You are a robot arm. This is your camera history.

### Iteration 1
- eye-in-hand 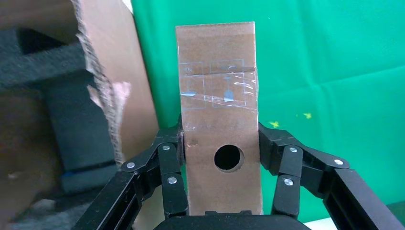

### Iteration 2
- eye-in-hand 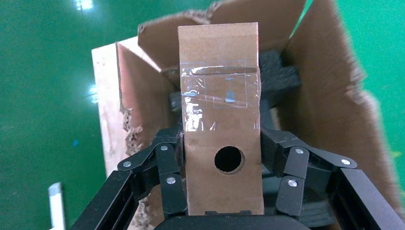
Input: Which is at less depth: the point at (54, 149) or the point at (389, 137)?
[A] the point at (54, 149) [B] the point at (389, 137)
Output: B
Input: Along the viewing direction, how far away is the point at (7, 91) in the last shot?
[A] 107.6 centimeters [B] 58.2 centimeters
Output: B
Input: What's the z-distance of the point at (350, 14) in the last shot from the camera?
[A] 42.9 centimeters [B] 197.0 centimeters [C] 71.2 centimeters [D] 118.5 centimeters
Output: A
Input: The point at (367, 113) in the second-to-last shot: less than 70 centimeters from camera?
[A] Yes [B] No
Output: A
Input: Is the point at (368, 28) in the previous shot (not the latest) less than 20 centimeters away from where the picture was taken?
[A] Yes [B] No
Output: B
